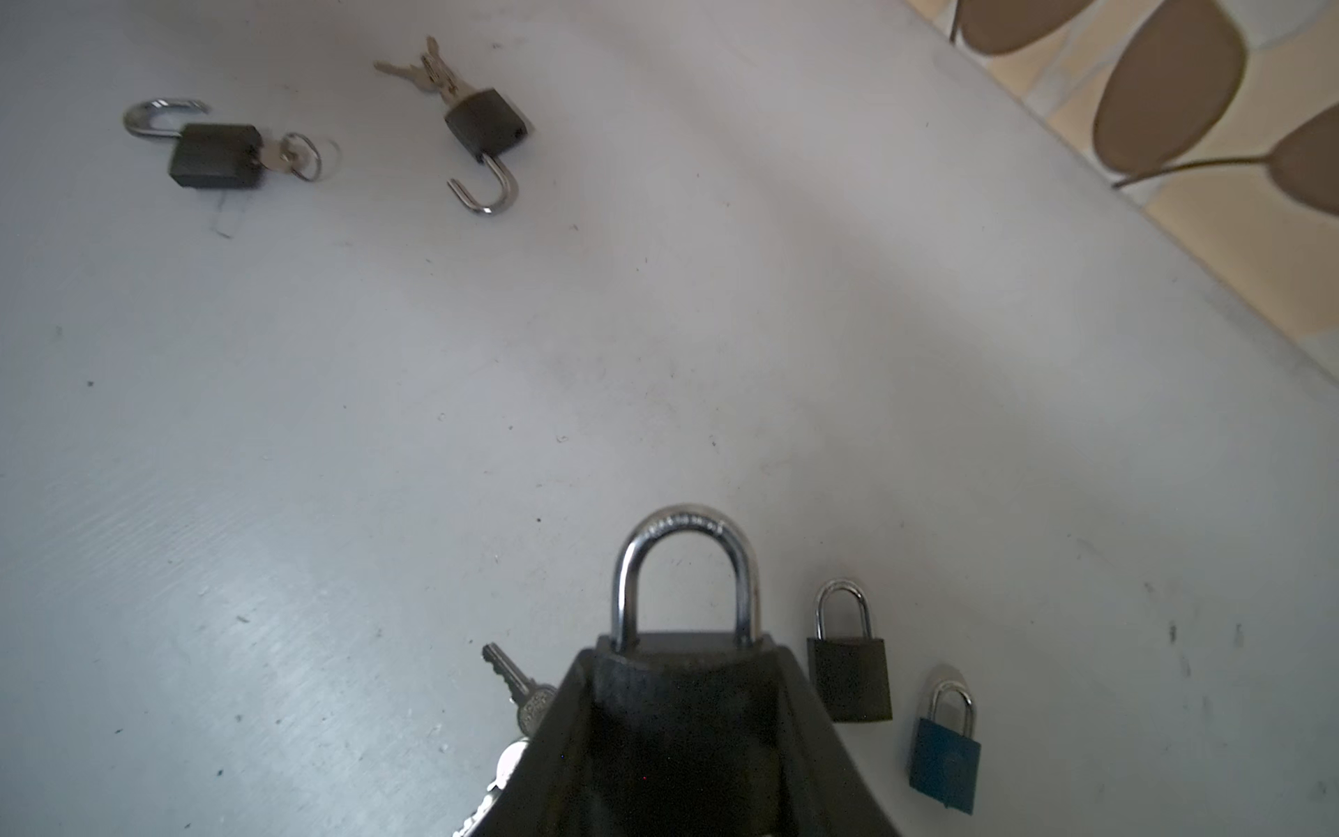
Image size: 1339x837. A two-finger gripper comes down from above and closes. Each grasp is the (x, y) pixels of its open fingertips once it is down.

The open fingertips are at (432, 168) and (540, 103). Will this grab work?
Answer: Yes

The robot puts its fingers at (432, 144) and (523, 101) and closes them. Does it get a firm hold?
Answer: Yes

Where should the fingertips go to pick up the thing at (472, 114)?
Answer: [[454, 172], [545, 131]]

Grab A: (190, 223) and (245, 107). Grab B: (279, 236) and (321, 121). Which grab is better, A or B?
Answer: A

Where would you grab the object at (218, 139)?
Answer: [[160, 163], [285, 163]]

